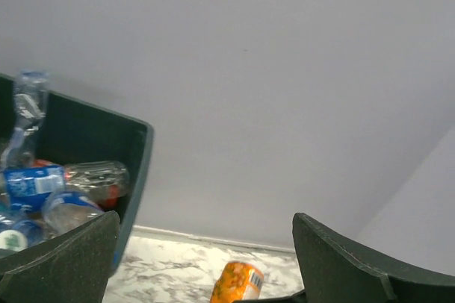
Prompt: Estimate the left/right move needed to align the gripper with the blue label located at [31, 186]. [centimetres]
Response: left by 24.4 centimetres

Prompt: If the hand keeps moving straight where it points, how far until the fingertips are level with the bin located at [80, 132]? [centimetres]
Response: 29.4 centimetres

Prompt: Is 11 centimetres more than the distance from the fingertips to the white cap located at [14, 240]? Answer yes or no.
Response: no

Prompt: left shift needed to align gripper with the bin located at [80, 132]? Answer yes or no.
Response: yes

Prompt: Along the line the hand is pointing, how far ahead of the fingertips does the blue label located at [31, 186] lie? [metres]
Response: 0.165 metres

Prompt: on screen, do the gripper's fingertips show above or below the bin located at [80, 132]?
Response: below

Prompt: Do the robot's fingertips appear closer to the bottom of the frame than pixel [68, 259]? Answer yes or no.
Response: no

